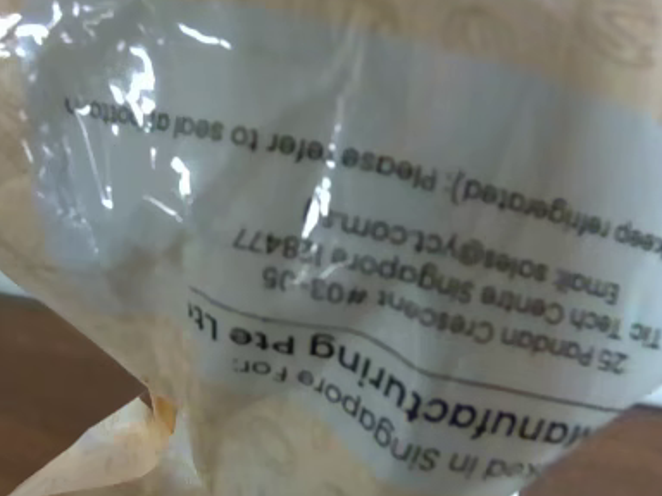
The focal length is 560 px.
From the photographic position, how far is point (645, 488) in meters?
0.255

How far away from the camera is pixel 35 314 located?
1.295 ft

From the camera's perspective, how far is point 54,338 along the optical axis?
376 millimetres

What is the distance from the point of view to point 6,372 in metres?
0.364

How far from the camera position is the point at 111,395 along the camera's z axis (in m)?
0.339
